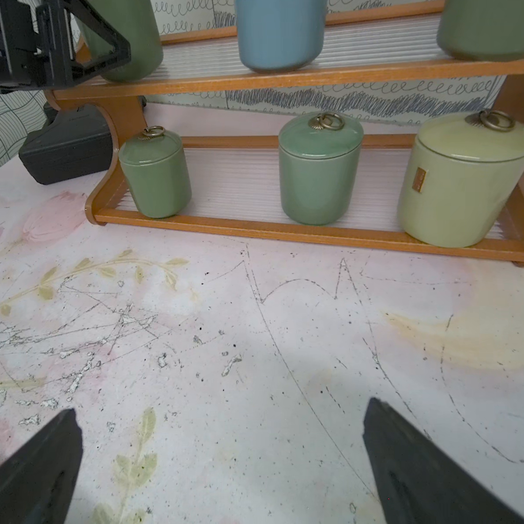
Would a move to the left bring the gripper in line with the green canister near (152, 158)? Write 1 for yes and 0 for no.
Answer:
1
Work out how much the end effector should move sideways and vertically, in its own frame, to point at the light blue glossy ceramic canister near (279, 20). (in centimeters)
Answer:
Right by 4.2cm, up by 13.4cm.
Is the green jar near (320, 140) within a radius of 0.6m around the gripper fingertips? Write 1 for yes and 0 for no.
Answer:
1
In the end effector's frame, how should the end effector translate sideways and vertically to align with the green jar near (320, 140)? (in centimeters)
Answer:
Right by 9.0cm, up by 5.2cm.
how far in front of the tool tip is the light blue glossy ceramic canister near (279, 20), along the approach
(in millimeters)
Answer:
214mm.
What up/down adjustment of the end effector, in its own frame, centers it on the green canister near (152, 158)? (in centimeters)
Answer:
Up by 3.0cm.
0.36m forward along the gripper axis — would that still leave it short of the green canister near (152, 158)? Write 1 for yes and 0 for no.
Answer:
0
